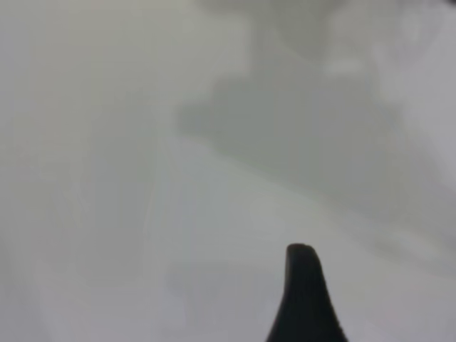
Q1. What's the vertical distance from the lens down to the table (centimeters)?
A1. 29.4 centimetres

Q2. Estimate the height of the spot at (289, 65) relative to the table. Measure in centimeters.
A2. 0.0 centimetres

